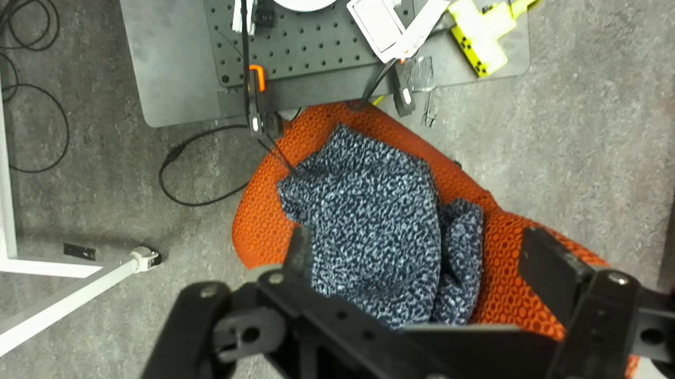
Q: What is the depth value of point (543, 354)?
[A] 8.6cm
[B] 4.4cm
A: A
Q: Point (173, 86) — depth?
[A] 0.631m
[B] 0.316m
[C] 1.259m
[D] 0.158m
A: A
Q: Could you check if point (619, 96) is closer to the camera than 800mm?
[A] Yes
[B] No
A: B
